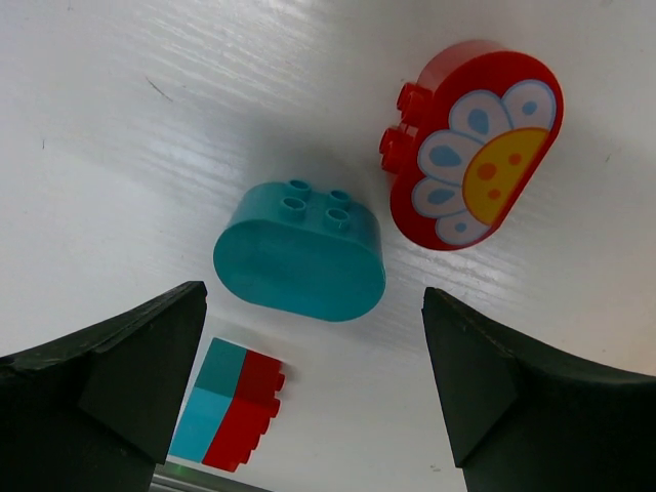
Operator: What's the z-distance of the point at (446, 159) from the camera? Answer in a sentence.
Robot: Seen from the camera, the point at (446, 159) lies at a depth of 12.0 cm.
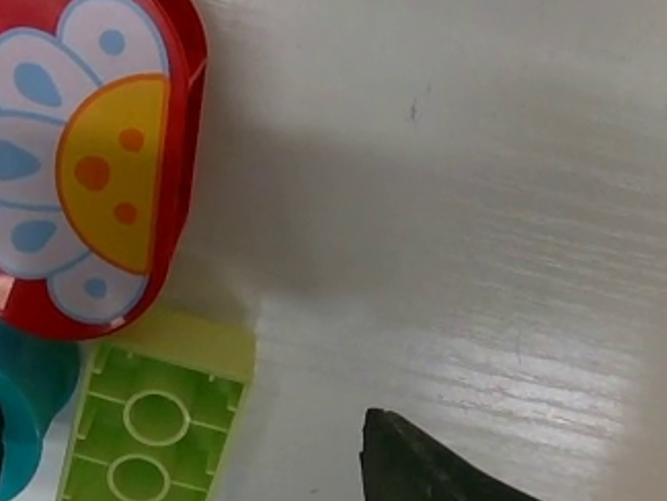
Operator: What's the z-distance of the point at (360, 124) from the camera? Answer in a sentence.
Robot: Seen from the camera, the point at (360, 124) lies at a depth of 15.9 cm.
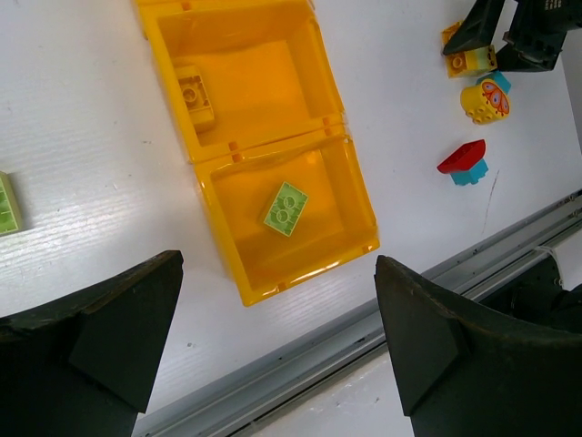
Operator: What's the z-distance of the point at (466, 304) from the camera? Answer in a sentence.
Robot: Seen from the camera, the point at (466, 304) lies at a depth of 9.1 cm.
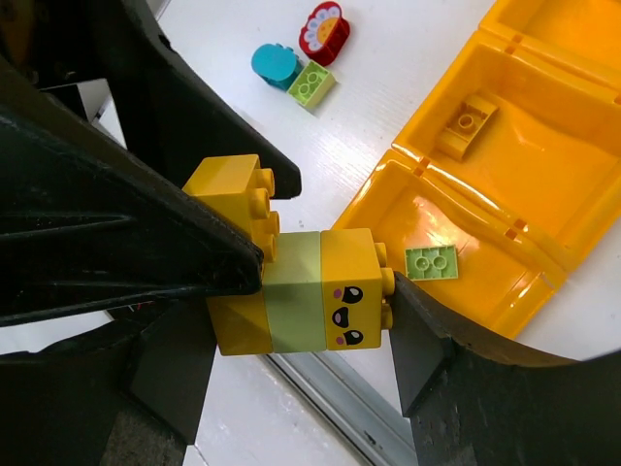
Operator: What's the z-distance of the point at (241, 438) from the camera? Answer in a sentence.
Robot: Seen from the camera, the point at (241, 438) lies at a depth of 43.7 cm.
